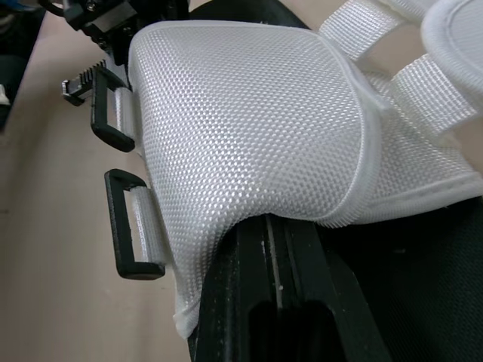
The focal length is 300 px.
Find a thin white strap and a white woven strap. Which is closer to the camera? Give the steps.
Thin white strap: at (359, 23), depth ≈ 11.9 cm
White woven strap: at (435, 105), depth ≈ 9.3 cm
Compare the depths: 9.3 < 11.9
Closer to the camera: white woven strap
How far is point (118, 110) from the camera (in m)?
0.110
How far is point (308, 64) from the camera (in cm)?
9.6
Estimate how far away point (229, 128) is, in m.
0.077
